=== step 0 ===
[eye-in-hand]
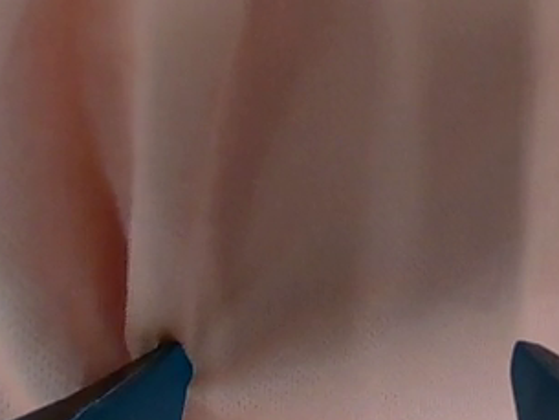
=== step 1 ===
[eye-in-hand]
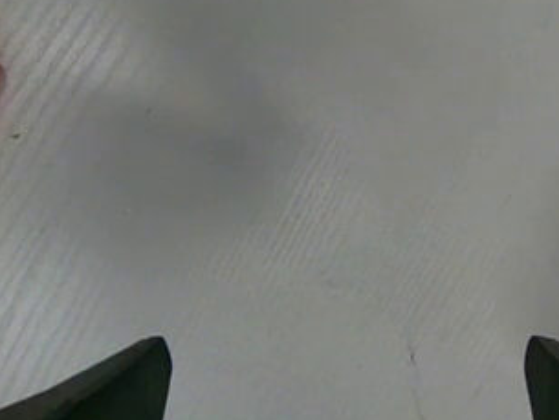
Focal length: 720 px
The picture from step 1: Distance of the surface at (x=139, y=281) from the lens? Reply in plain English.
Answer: The depth is 0.274 metres.
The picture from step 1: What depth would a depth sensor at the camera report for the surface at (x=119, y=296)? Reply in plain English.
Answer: Somewhere near 0.275 metres.
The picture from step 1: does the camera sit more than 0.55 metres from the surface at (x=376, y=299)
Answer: nope
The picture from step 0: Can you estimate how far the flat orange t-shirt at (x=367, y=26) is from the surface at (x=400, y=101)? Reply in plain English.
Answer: 0.017 metres or so.
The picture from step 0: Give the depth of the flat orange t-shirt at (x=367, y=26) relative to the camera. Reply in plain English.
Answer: It's 0.130 metres away.
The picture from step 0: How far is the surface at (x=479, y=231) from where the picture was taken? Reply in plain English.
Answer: 0.157 metres.
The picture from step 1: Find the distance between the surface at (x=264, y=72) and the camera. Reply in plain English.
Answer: I'd say 0.262 metres.
